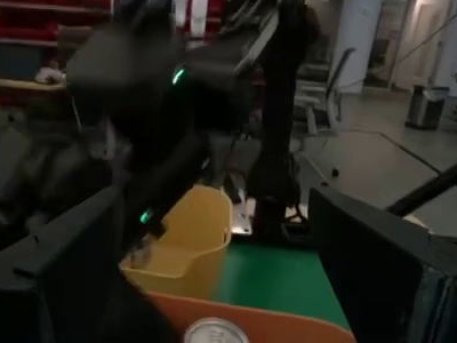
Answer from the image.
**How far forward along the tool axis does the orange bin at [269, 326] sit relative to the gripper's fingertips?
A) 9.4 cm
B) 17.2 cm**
B)

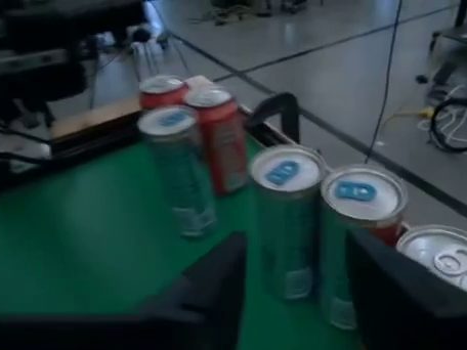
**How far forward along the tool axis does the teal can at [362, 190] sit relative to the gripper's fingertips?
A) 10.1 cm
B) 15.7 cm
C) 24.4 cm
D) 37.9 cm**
A)

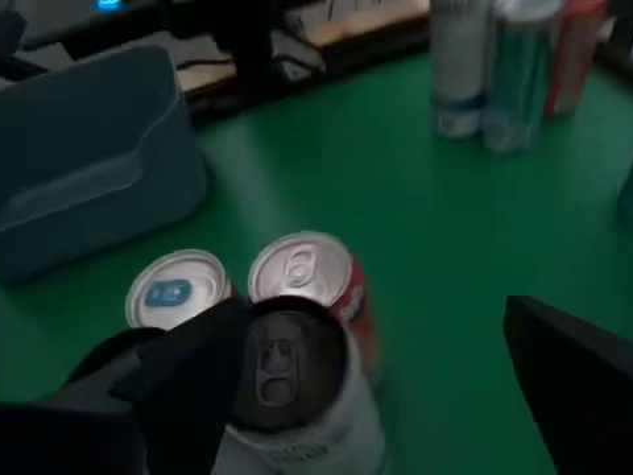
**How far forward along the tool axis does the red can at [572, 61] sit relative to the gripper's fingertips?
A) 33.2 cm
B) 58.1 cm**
A)

